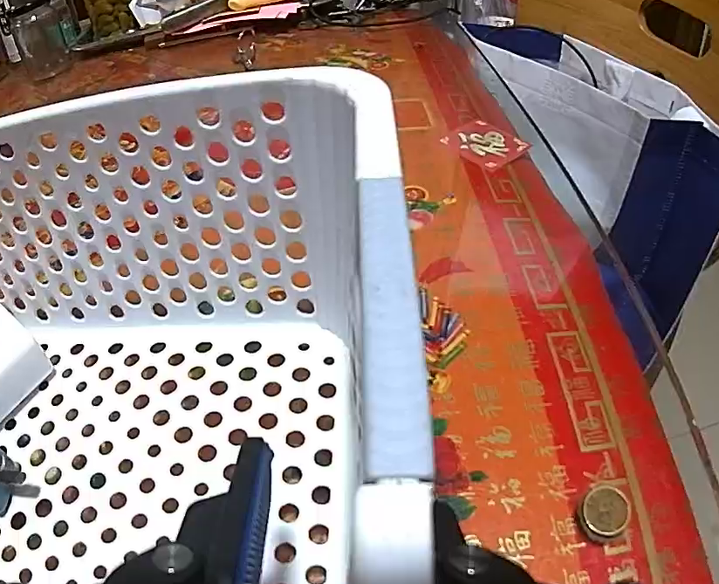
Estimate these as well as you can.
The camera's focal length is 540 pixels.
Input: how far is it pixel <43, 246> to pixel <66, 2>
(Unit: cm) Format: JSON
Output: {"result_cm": 51.6}
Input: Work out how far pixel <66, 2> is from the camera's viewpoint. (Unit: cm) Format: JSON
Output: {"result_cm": 52.7}
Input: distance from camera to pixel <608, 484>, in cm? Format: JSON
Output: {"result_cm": 19.3}
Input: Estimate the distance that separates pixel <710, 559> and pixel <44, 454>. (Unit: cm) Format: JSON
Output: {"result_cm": 28.6}
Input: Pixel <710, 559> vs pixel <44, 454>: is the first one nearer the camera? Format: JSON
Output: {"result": true}
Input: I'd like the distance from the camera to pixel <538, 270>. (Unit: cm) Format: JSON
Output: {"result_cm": 27.9}
